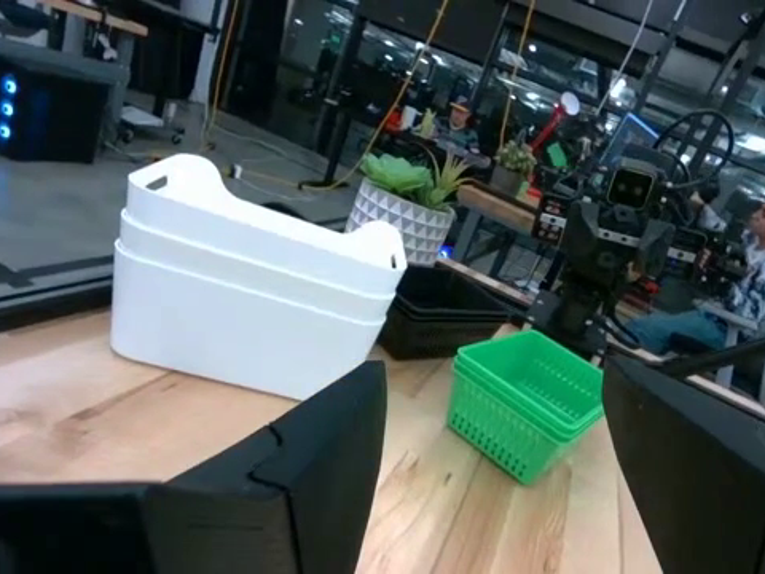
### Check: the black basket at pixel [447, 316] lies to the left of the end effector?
yes

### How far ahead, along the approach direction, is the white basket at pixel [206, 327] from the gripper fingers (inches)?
9.3in

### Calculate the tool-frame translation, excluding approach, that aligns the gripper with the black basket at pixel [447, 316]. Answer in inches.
0.4in to the left / 5.8in down

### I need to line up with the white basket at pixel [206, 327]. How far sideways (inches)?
7.1in to the left

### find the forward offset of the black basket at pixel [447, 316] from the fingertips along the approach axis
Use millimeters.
390mm

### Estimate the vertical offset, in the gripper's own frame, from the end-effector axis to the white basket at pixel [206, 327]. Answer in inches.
3.6in down

